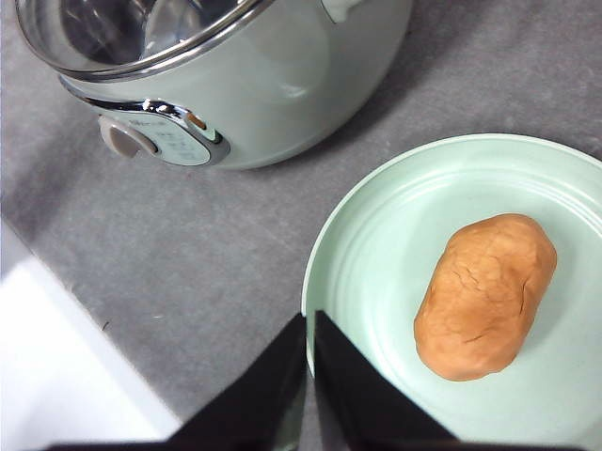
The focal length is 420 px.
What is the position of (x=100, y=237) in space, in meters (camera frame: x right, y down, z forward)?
(-0.187, 0.012, 0.383)

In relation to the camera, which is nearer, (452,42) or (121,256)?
(452,42)

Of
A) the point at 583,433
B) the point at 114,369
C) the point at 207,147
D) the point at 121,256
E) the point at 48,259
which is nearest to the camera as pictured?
the point at 583,433

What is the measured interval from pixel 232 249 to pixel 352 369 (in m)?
0.247

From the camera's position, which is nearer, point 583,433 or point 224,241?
point 583,433

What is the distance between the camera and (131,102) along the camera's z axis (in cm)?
23.9

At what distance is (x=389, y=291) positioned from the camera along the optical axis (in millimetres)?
271

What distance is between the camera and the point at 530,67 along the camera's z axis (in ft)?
0.924

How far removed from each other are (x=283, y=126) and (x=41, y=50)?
15.5 cm

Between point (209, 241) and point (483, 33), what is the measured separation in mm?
253

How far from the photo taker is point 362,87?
0.906 ft

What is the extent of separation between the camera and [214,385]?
300mm

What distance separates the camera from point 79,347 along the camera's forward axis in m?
0.354

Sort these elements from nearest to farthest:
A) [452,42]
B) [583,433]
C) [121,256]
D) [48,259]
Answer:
1. [583,433]
2. [452,42]
3. [121,256]
4. [48,259]

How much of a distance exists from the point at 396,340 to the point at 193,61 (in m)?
0.195

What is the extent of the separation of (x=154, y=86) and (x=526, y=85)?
230mm

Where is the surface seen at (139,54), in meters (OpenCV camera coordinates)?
(-0.139, -0.140, 0.351)

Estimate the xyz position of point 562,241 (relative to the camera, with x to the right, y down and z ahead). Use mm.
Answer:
(143, 10, 241)

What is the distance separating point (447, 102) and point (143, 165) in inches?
10.45

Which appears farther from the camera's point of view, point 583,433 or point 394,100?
point 394,100

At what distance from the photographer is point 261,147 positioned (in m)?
0.280

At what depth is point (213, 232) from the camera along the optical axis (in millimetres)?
338

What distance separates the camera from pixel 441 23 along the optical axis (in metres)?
0.316
